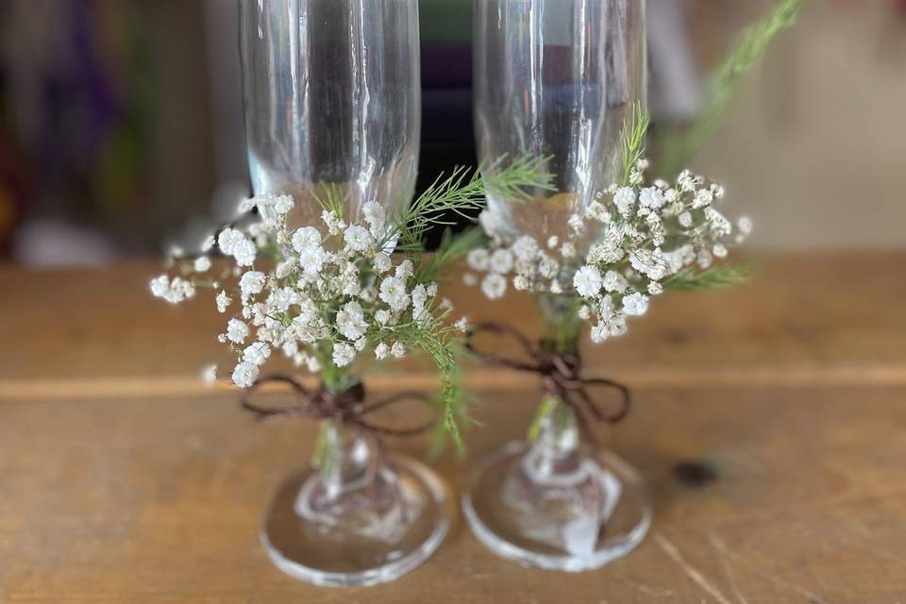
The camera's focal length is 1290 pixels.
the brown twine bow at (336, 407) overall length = 6.3 centimeters.
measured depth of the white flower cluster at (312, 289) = 38.3 centimeters.
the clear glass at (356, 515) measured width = 6.6 centimeters.
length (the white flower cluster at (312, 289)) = 9.1 centimeters.
